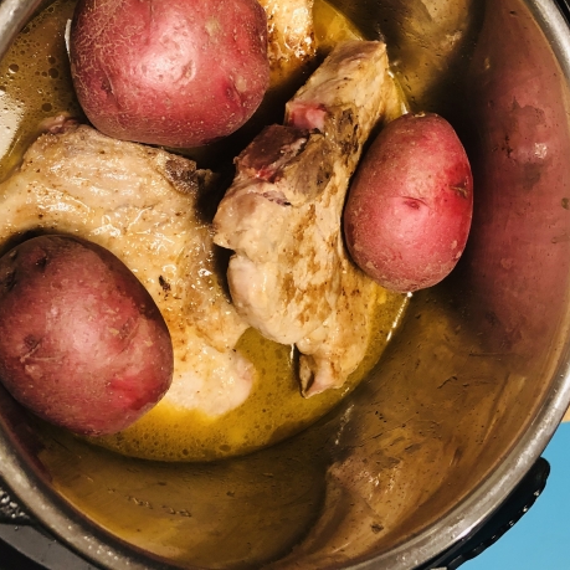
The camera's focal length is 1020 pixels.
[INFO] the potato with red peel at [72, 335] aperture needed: 74 mm
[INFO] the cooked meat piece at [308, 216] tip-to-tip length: 138 mm
